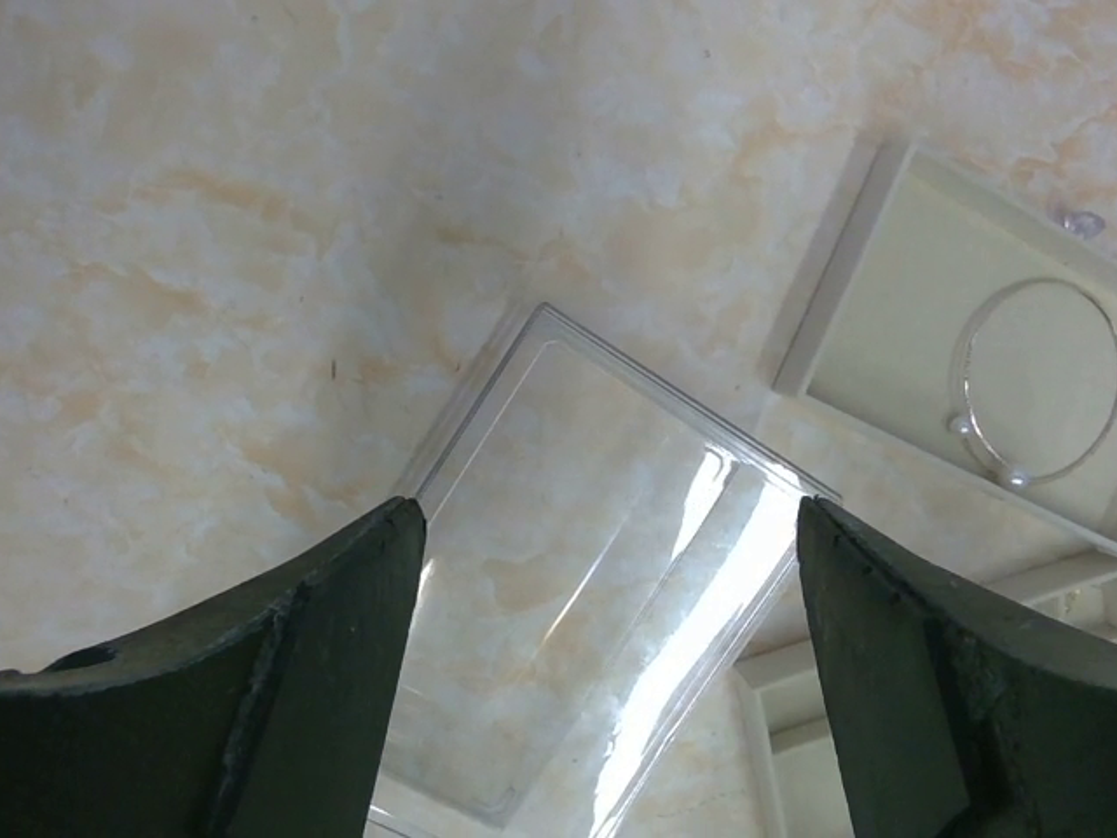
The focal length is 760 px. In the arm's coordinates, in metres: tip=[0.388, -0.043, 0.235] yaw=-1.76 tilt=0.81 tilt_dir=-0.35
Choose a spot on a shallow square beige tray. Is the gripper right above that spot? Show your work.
Shallow square beige tray: at (831, 287)
Where the gripper would land: (530, 428)
Offset right in the image ~ 0.146 m
Offset up in the image ~ 0.070 m
Image right, in the arm's axes = (cos(yaw), sin(yaw)) = (cos(-1.76), sin(-1.76)) = (-0.188, -0.982)
Image up, in the arm's axes = (-sin(yaw), cos(yaw)) = (0.982, -0.188)
Move = offset right * image right + offset up * image up = 0.146 * (-0.188, -0.982) + 0.070 * (0.982, -0.188) = (0.041, -0.157) m
Goal = tip + move = (0.388, -0.043) + (0.041, -0.157) = (0.429, -0.200) m
Length of the move = sqrt(0.041**2 + (-0.157)**2) = 0.162 m
Lined up (within 0.02 m)? 0.162 >= 0.02, so no
